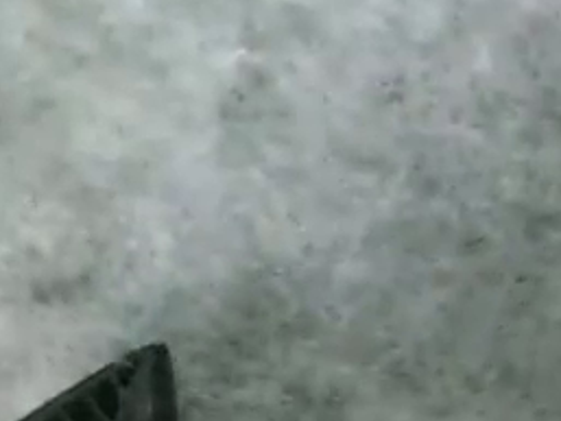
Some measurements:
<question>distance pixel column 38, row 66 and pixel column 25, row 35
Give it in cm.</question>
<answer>Approximately 0.4 cm.</answer>
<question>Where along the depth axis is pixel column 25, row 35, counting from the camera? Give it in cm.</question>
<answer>Depth: 11.2 cm.</answer>
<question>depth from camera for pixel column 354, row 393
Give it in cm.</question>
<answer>Roughly 12.5 cm.</answer>
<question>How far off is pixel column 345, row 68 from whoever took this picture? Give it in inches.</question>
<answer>About 4.6 in.</answer>
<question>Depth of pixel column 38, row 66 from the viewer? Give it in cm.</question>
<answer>Close to 11.3 cm.</answer>
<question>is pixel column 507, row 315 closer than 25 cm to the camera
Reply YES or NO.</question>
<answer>YES</answer>
